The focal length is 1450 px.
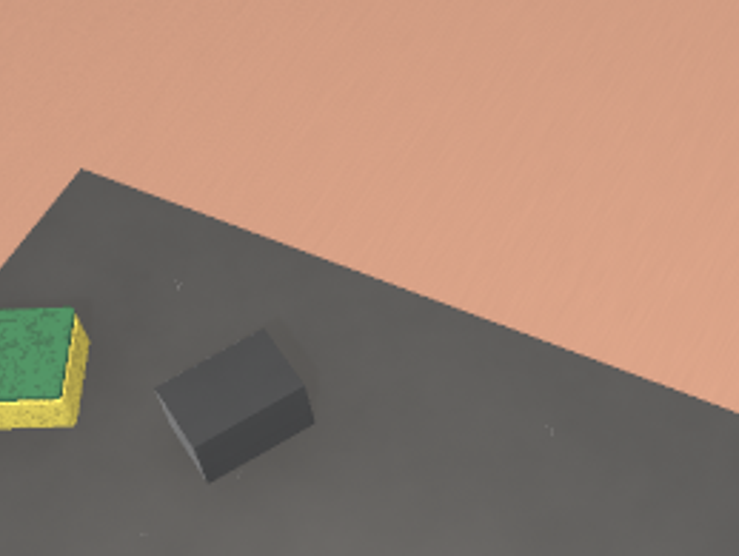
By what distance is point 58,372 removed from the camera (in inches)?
31.69

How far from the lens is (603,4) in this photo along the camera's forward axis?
2.192 m

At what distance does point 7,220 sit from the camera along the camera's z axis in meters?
2.065

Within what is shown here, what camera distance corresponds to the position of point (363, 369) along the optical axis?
2.708 feet
